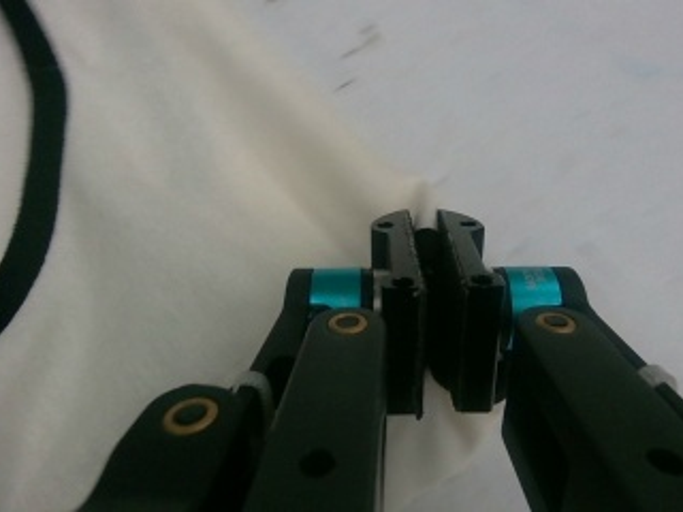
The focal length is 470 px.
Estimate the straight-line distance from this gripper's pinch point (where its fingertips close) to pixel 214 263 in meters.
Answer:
0.052

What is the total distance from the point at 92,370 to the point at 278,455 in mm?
82

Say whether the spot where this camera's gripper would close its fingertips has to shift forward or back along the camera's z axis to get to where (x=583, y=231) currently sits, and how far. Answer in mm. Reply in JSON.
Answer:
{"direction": "forward", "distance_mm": 19}

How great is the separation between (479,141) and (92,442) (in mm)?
128

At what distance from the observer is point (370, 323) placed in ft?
0.242

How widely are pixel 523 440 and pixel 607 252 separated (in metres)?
0.080

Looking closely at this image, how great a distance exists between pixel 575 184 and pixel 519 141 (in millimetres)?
22

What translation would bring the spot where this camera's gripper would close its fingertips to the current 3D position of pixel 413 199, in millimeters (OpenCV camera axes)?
(2, -22, 16)

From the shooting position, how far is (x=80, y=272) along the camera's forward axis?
0.121 meters

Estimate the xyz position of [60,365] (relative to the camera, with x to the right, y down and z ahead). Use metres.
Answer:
(-0.066, 0.026, 0.114)

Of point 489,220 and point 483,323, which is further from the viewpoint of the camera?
point 489,220

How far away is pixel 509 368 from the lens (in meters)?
0.077

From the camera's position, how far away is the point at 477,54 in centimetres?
15.5

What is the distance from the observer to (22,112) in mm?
138

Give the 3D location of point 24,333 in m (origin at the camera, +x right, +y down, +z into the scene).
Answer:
(-0.075, 0.019, 0.115)

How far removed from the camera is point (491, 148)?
5.53 inches

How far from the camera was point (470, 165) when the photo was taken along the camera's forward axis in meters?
0.138

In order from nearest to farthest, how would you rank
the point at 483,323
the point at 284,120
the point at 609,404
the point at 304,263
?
the point at 609,404
the point at 483,323
the point at 304,263
the point at 284,120

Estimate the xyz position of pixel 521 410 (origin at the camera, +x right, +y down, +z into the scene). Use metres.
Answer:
(0.029, 0.025, 0.072)

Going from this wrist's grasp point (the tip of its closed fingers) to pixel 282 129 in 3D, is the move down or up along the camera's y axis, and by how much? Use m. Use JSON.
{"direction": "up", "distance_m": 0.044}

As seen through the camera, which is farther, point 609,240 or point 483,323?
point 609,240

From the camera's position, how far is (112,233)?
124 millimetres

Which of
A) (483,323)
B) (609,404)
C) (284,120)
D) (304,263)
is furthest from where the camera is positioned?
(284,120)

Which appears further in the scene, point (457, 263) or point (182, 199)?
point (182, 199)

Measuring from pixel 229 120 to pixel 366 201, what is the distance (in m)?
0.050

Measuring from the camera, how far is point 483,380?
0.082m

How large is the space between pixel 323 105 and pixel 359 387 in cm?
10.5
